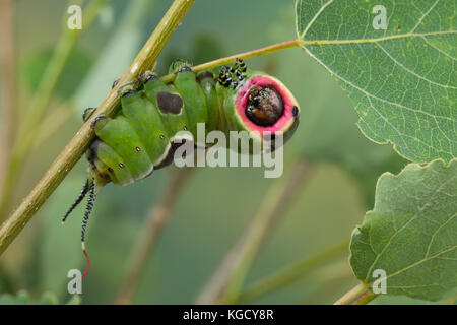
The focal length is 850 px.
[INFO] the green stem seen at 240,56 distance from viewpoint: 17 centimeters
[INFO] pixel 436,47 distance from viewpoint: 17 centimeters
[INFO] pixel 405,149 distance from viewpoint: 17 centimeters
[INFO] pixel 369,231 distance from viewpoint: 17 centimeters
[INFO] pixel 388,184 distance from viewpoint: 16 centimeters
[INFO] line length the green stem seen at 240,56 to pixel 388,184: 4 centimeters
